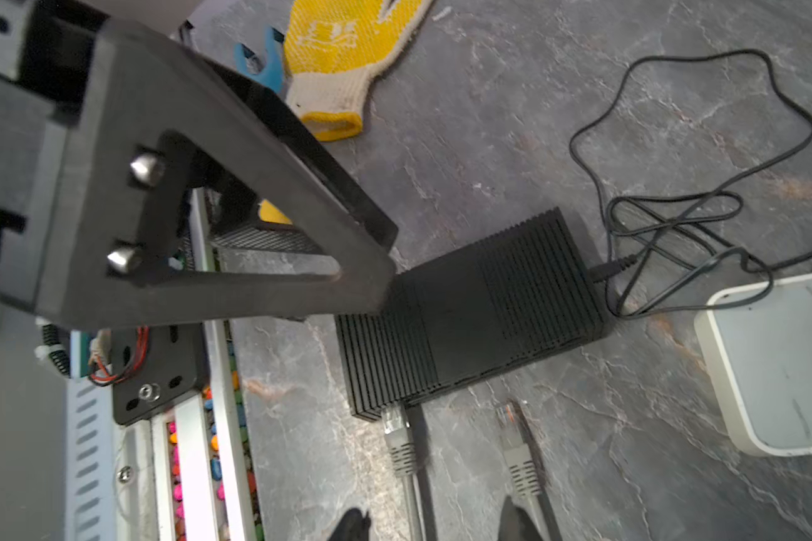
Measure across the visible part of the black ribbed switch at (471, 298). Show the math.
Physical size ≈ 6.9 cm
Edge pixels: (454, 250), (499, 374)
Size in the image = √((499 - 454)² + (374 - 250)²) = 132 px
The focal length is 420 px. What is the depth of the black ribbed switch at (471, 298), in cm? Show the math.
Depth = focal length × physical size / size in the image = 420 × 6.9 / 132 = 22.0 cm
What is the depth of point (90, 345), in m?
0.327
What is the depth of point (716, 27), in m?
0.271
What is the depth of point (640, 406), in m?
0.212
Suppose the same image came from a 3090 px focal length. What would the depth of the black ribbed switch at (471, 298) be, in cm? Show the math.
Depth = focal length × physical size / size in the image = 3090 × 6.9 / 132 = 161.5 cm
